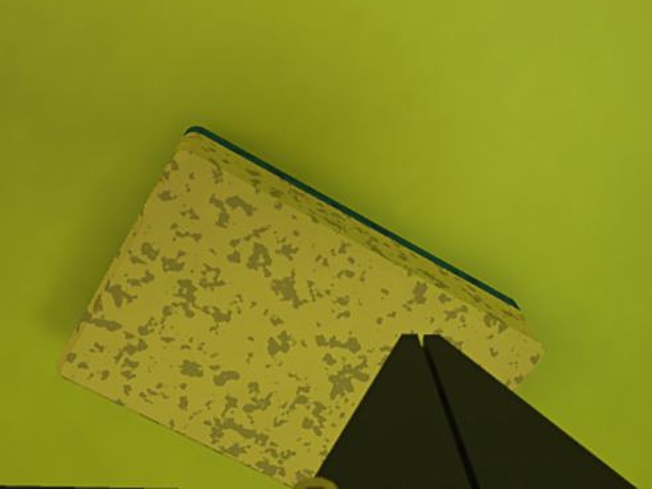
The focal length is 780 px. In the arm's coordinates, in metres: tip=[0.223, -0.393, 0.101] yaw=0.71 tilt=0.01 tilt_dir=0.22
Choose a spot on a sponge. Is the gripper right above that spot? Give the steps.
Sponge: pixel (270, 312)
Going straight down, the gripper lands at: (361, 173)
Gap right in the picture ≈ -0.025 m
Gap up in the picture ≈ -0.030 m
Picture right, in the arm's axes = (cos(yaw), sin(yaw)) = (cos(0.71), sin(0.71)) = (0.758, 0.652)
Picture up, in the arm's axes = (-sin(yaw), cos(yaw)) = (-0.652, 0.758)
Move = gap right * picture right + gap up * picture up = -0.025 * (0.758, 0.652) + (-0.030) * (-0.652, 0.758) = (0.001, -0.039) m
Goal = tip + move = (0.223, -0.393) + (0.001, -0.039) = (0.224, -0.432) m
Distance to move = sqrt(0.001^2 + (-0.039)^2) = 0.039 m
Lined up (within 0.02 m)? 0.039 >= 0.02, so no
